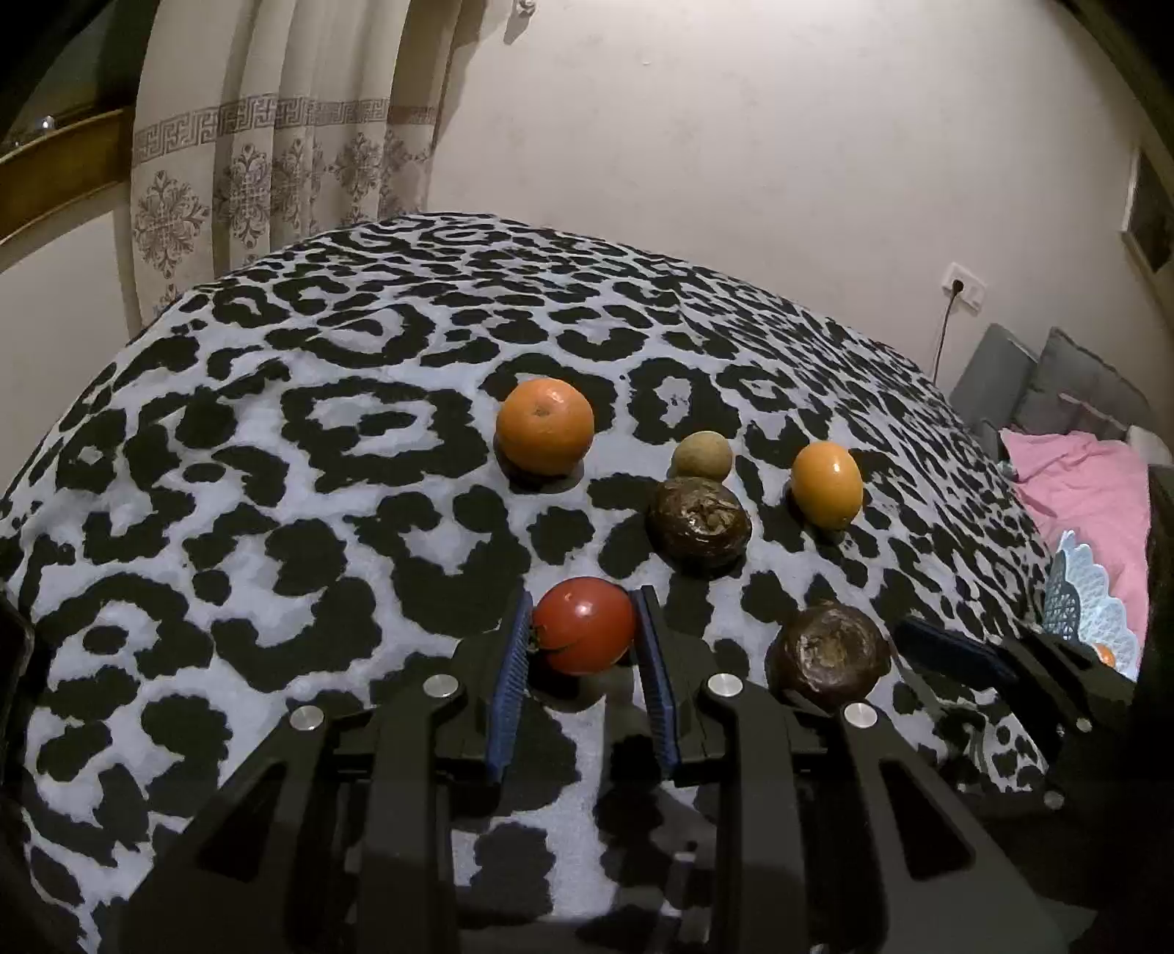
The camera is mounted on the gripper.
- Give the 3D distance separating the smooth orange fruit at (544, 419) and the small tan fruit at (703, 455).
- 2.8 inches
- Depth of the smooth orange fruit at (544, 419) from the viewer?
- 6.6 inches
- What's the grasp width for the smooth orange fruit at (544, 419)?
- 1.5 inches
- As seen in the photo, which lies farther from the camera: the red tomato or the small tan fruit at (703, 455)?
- the small tan fruit
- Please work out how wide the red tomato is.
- 1.0 inches
